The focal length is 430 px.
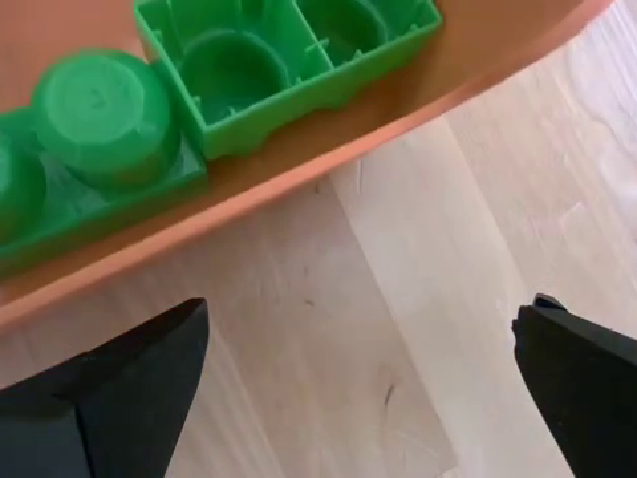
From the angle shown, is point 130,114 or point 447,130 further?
point 447,130

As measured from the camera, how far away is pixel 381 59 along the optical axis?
9.9 cm

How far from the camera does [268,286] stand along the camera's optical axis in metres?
0.123

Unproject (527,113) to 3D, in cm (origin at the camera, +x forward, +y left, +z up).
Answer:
(15.0, -7.3, 4.4)

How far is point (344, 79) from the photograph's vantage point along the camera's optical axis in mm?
98

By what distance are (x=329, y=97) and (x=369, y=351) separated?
71 mm

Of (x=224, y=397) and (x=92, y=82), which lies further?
(x=224, y=397)

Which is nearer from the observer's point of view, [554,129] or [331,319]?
[331,319]

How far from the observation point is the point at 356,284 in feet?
0.421

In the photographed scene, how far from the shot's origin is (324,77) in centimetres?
9.3

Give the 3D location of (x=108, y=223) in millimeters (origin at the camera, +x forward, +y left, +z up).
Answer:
(104, 51, 4)

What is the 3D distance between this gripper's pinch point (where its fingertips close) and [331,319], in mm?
18

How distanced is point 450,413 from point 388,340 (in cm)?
2.9

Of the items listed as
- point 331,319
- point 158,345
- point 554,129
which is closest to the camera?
point 158,345

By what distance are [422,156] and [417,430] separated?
0.084m

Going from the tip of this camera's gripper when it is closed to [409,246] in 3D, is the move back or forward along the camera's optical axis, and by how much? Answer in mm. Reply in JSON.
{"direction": "forward", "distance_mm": 25}

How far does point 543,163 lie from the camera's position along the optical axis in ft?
0.486

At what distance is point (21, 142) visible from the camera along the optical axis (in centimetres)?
9.0

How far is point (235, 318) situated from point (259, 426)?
3.0cm

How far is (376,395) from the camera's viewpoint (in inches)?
4.88

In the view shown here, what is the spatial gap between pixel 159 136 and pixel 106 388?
4.9 centimetres

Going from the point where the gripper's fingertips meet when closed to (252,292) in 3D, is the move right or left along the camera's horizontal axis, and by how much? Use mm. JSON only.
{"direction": "left", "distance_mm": 28}

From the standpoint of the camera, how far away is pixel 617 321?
0.471ft

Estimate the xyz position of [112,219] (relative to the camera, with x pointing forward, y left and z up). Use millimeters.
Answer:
(103, 50, 5)

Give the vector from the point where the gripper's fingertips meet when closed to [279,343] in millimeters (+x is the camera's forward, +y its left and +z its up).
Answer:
(12, 20, -10)

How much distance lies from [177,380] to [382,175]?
8.5cm

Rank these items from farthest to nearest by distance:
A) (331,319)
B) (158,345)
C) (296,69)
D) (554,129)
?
(554,129)
(331,319)
(296,69)
(158,345)
